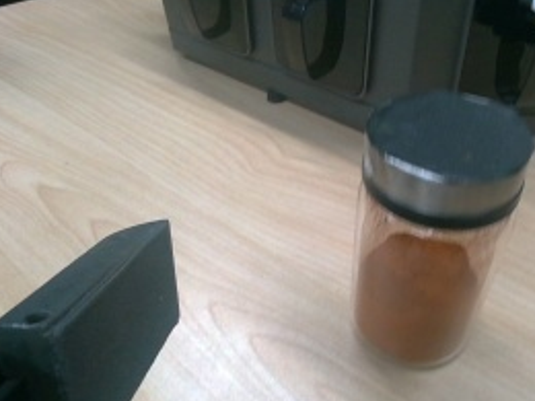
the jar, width 48 mm.
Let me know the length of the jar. 112 mm.
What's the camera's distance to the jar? 141 mm.
